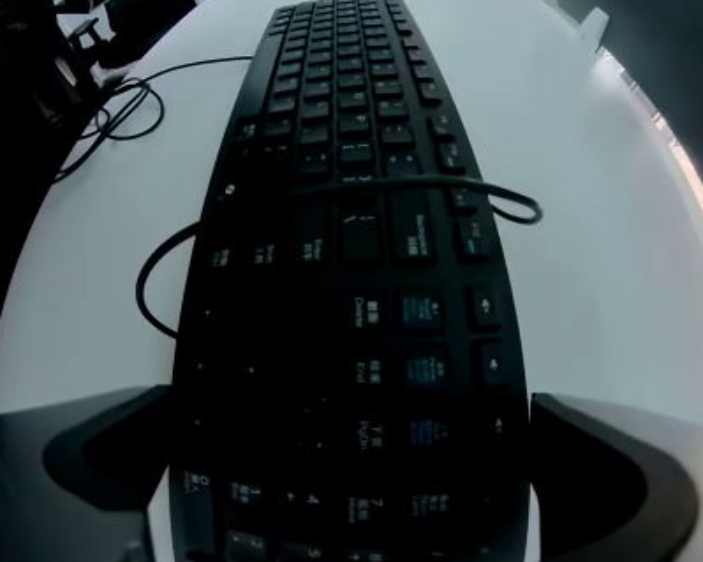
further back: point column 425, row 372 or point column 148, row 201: point column 148, row 201
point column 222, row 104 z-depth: 16 centimetres
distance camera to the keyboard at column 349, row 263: 11 centimetres
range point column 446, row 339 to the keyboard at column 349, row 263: 5 centimetres
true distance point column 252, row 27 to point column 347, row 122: 24 centimetres
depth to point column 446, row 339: 10 centimetres
